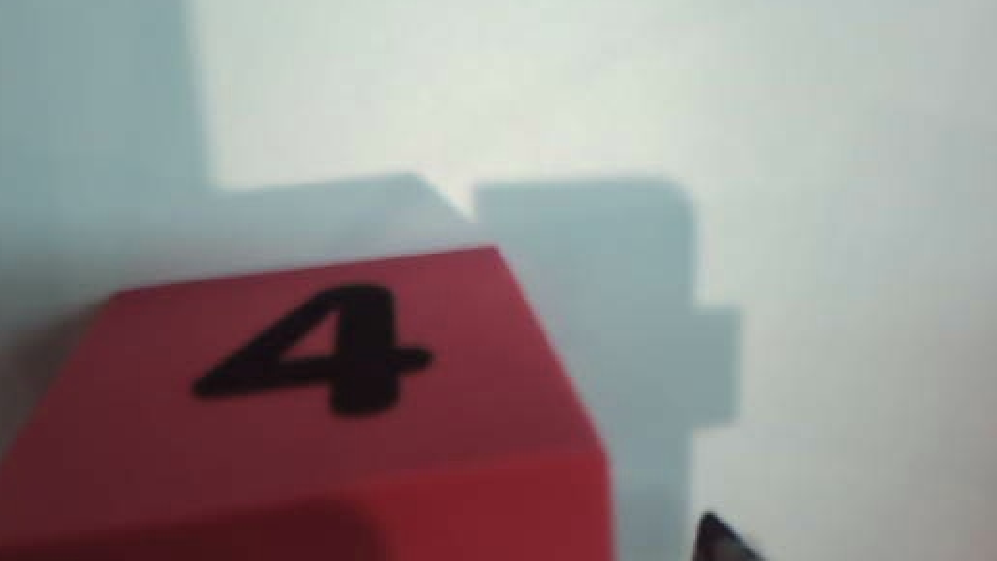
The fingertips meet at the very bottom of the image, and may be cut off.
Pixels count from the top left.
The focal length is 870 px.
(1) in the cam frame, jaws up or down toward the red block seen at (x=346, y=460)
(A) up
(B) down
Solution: A
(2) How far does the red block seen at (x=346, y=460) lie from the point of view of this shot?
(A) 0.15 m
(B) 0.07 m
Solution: B
